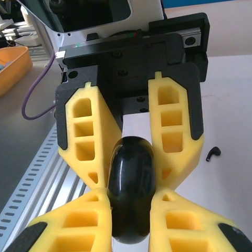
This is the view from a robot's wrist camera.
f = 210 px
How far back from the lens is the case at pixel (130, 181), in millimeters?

80mm or so.

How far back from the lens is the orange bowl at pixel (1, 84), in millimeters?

609mm or so.

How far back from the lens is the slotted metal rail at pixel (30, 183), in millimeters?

381mm or so.

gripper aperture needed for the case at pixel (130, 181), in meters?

0.019m, roughly.

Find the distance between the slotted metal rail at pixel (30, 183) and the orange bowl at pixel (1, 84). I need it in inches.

About 14.9in, straight-line.

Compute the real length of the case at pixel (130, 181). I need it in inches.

1.7in, roughly.

